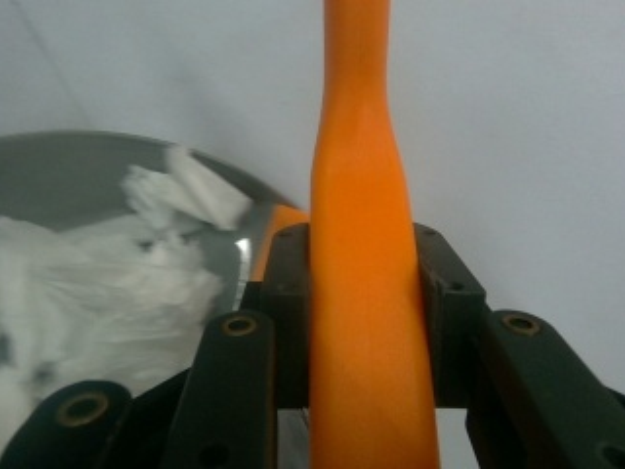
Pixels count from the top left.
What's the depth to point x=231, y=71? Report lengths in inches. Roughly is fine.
8
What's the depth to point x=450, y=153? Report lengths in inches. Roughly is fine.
7
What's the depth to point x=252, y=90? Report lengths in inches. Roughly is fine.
8
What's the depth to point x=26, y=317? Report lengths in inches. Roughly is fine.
6
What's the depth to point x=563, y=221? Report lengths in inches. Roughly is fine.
7
